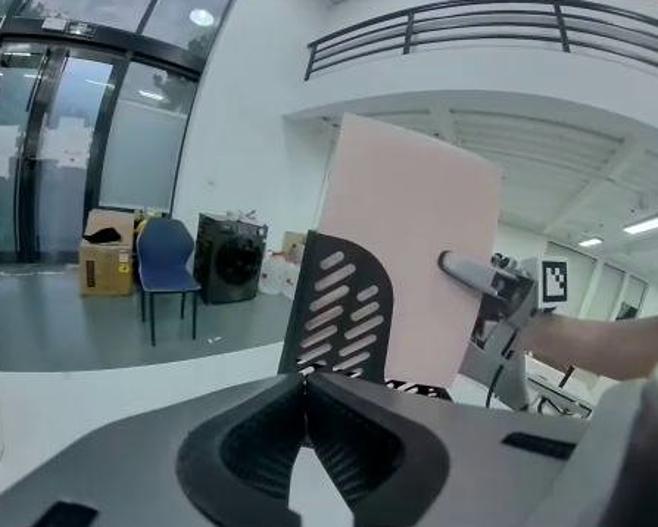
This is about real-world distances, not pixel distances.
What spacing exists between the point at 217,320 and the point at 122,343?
82.7cm

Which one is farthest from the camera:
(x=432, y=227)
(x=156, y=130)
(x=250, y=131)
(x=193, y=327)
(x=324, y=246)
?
(x=250, y=131)

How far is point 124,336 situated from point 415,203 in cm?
193.5

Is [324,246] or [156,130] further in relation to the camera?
[156,130]

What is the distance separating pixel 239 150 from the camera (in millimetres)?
2504

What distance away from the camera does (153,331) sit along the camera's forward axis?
121.2 cm

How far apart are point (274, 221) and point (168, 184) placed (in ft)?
5.137

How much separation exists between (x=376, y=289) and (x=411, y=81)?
7.747 ft

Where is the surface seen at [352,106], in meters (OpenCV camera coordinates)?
(0.306, -1.786, 2.240)

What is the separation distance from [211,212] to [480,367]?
2.960 metres

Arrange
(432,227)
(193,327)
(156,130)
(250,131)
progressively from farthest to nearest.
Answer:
(250,131), (156,130), (193,327), (432,227)

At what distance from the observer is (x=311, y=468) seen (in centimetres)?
24.9

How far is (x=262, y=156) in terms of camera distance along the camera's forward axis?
9.096 feet

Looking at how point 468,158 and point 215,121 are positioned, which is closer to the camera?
point 468,158

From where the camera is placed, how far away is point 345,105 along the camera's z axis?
7.357ft

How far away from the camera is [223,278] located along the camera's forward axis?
202.0 centimetres

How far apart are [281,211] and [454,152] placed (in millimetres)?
3234

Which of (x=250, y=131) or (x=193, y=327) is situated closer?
(x=193, y=327)

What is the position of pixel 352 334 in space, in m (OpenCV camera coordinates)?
(0.028, 0.082, 0.248)

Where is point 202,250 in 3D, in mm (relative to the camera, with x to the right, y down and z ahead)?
(-1260, -128, 1998)

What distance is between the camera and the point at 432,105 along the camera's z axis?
184.1 cm

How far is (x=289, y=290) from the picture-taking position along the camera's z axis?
2.855 metres

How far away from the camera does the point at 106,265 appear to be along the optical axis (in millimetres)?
1367
